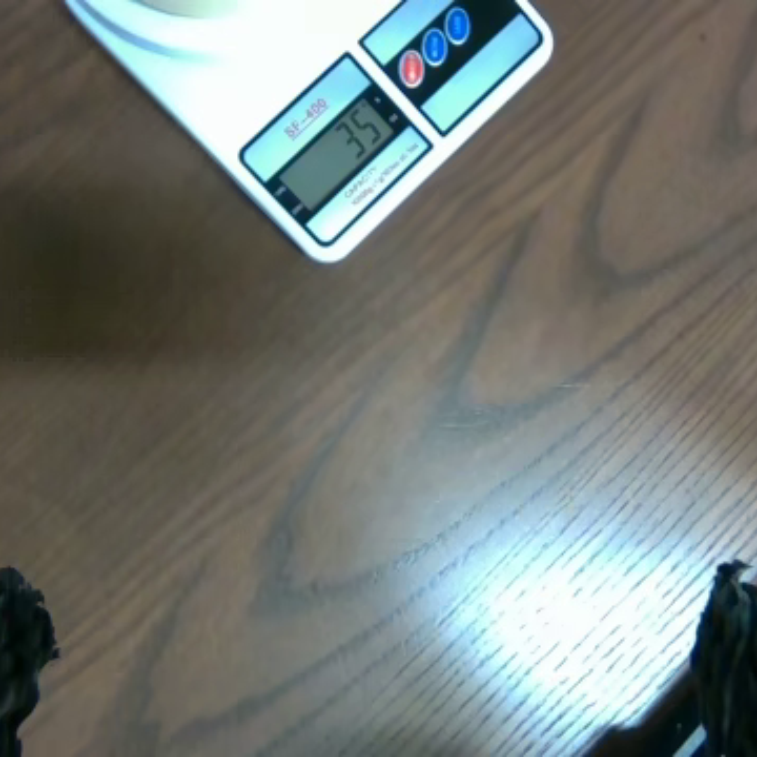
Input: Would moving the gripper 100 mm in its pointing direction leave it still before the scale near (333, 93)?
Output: Yes
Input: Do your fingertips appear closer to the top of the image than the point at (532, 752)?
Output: Yes
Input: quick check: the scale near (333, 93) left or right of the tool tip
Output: left
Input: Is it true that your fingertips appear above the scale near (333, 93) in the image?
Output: No
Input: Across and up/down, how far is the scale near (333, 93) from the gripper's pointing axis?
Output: Left by 19 mm, then up by 54 mm
